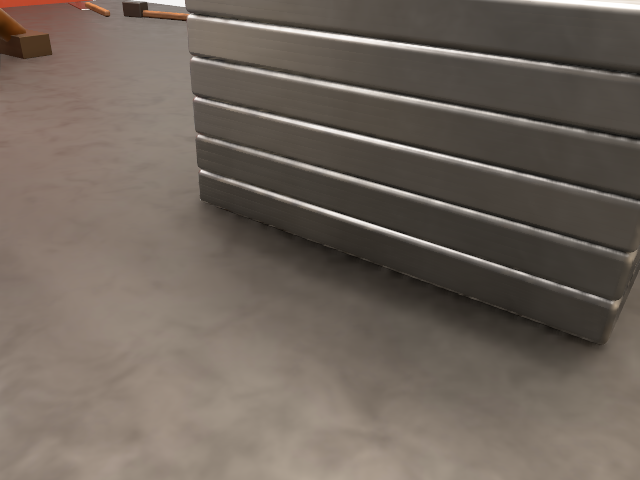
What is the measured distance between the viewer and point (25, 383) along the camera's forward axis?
490 millimetres

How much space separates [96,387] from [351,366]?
0.218m

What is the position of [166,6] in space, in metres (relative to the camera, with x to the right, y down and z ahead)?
(-0.740, -1.126, 2.813)

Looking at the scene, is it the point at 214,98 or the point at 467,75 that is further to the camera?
the point at 214,98

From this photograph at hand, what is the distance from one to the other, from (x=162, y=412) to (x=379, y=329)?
21.7cm

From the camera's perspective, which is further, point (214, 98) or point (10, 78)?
point (10, 78)

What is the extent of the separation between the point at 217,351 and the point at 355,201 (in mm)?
233

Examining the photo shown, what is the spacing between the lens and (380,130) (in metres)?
0.603

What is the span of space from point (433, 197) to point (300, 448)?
288 millimetres

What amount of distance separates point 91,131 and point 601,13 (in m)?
0.907

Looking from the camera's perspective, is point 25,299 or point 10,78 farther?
point 10,78

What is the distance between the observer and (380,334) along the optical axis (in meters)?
0.563

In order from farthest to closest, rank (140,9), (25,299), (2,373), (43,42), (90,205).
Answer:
(140,9), (43,42), (90,205), (25,299), (2,373)

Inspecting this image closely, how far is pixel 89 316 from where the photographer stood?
0.576 meters

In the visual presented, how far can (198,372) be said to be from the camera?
1.665 feet

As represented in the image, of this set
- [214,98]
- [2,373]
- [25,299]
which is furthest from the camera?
[214,98]

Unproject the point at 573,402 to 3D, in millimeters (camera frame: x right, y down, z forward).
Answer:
(212, 136, 487)

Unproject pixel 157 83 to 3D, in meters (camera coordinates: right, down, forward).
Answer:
(-0.399, -0.385, 1.434)

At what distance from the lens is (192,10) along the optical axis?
69.4 centimetres

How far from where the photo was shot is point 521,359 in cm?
53.5

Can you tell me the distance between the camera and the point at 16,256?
26.58 inches

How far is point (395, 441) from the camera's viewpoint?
0.445m

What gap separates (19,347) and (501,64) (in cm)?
50.0
